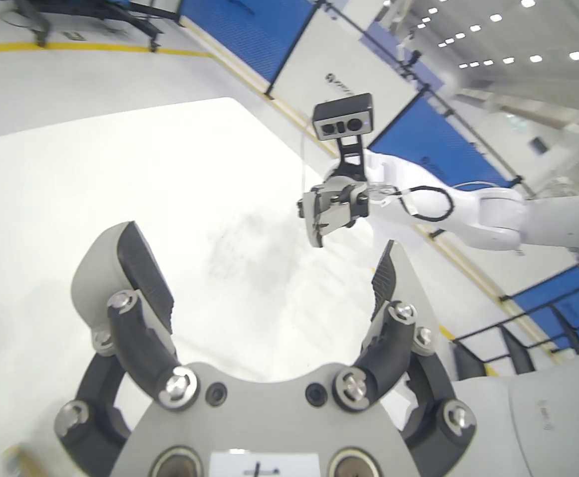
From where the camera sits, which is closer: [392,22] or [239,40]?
[239,40]

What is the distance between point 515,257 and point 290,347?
4.598m

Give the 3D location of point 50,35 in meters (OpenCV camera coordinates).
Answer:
(-1.582, -1.354, 1.258)

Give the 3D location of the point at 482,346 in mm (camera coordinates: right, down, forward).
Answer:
(1940, 1092, 2453)

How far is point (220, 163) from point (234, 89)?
2.506m

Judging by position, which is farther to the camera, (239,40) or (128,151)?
(239,40)

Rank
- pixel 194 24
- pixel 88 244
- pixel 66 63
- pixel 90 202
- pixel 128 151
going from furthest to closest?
pixel 194 24 → pixel 66 63 → pixel 128 151 → pixel 90 202 → pixel 88 244

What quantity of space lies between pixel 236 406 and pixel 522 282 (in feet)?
16.809

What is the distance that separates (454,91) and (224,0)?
4.795 m

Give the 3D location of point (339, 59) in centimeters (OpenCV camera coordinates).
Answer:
(55.4, -198.3, 254.8)

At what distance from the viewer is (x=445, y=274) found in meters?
3.124

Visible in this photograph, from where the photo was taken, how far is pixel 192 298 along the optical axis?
27.8 centimetres

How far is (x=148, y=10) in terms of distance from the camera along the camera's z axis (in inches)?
85.88

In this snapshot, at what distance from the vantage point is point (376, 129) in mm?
2868

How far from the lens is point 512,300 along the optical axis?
12.371 ft

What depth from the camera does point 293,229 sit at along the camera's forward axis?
1.579 feet

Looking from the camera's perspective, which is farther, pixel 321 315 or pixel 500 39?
pixel 500 39

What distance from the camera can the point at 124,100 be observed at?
134.5cm

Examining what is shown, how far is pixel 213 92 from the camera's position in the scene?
2115 millimetres

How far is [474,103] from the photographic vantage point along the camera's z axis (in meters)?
4.471

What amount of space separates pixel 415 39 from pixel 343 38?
3.409 metres

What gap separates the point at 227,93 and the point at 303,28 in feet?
3.791

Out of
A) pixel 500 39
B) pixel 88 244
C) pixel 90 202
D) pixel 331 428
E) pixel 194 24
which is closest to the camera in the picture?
pixel 331 428
